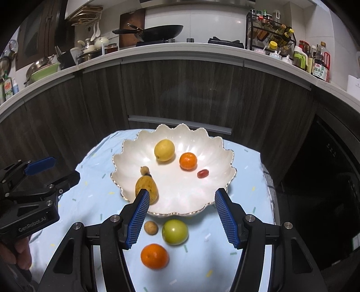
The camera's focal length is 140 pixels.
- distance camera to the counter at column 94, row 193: 290 millimeters
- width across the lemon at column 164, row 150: 55 millimeters
